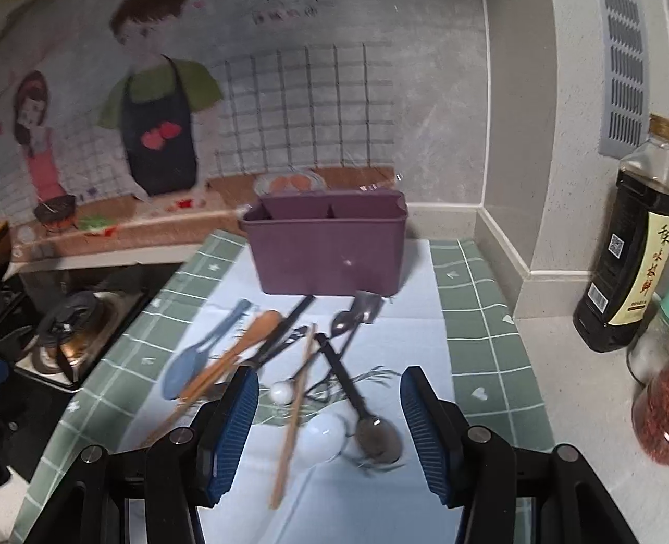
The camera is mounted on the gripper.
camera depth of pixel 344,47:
14.8 inches.
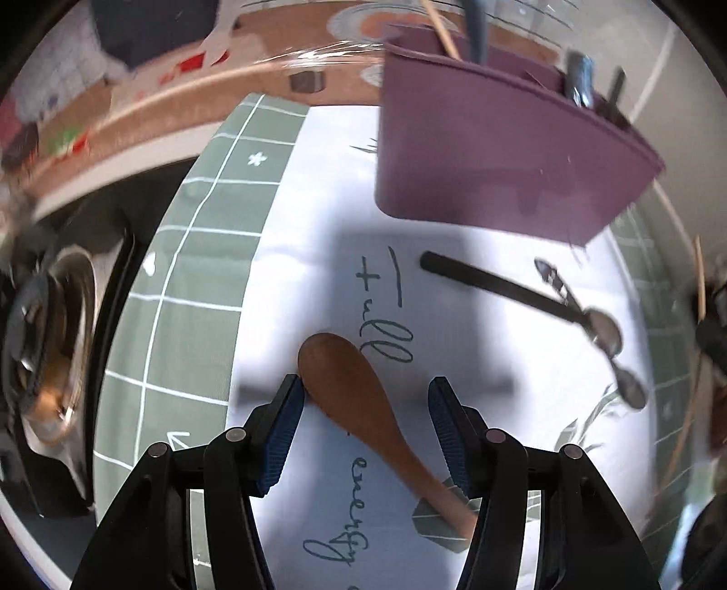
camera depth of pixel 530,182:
4.8 inches.
